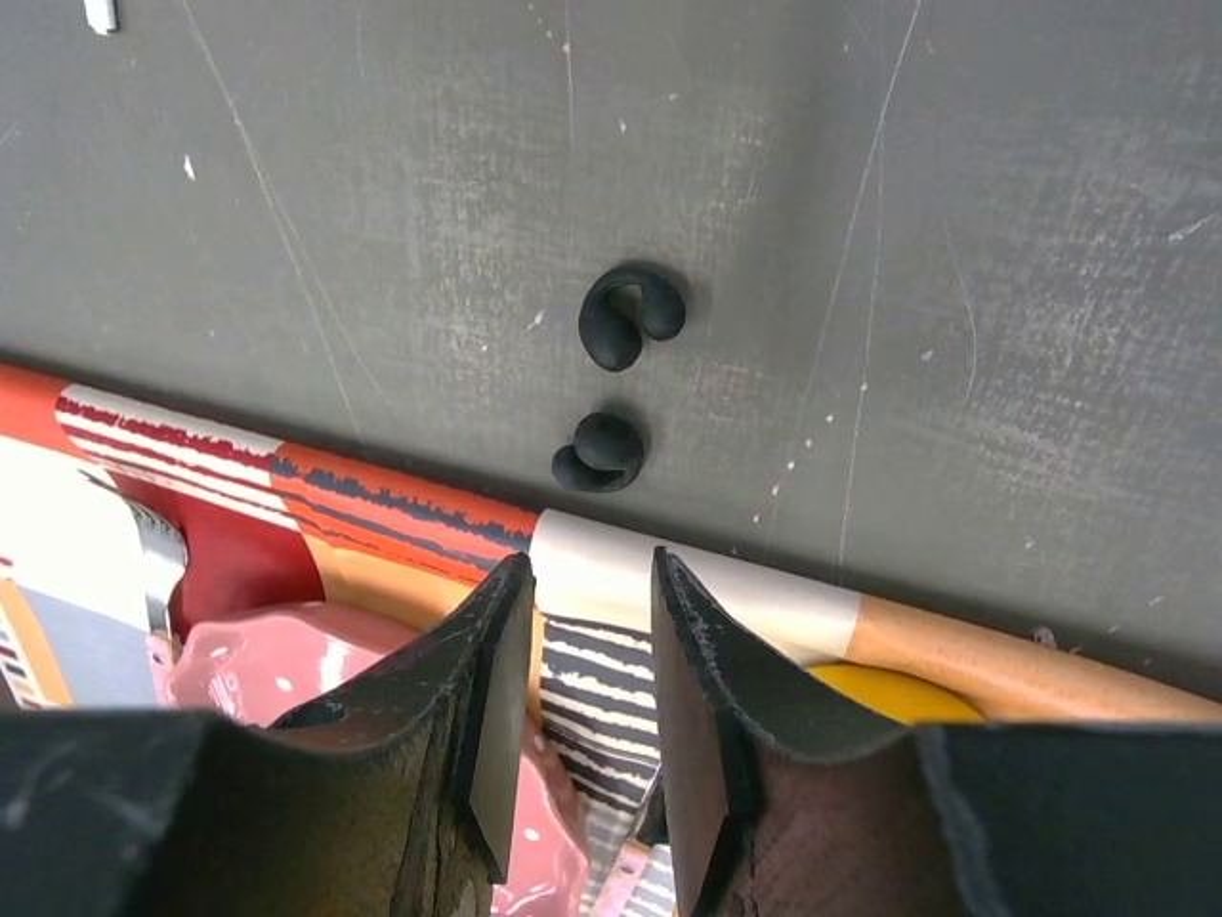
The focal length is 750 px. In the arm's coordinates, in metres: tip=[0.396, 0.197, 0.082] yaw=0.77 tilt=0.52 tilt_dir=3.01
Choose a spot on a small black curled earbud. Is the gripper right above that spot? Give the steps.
Small black curled earbud: pixel (608, 333)
Where the gripper would land: (674, 435)
Gap right in the picture ≈ -0.015 m
Gap up in the picture ≈ 0.031 m
Picture right, in the arm's axes = (cos(yaw), sin(yaw)) = (cos(0.77), sin(0.77)) = (0.718, 0.696)
Picture up, in the arm's axes = (-sin(yaw), cos(yaw)) = (-0.696, 0.718)
Move = gap right × picture right + gap up × picture up = -0.015 × (0.718, 0.696) + 0.031 × (-0.696, 0.718) = (-0.032, 0.012) m
New position = tip + move = (0.396, 0.197) + (-0.032, 0.012) = (0.364, 0.209) m
Distance to move = √((-0.032)² + 0.012²) = 0.034 m
Lined up (within 0.02 m)? 0.034 ≥ 0.02, so no
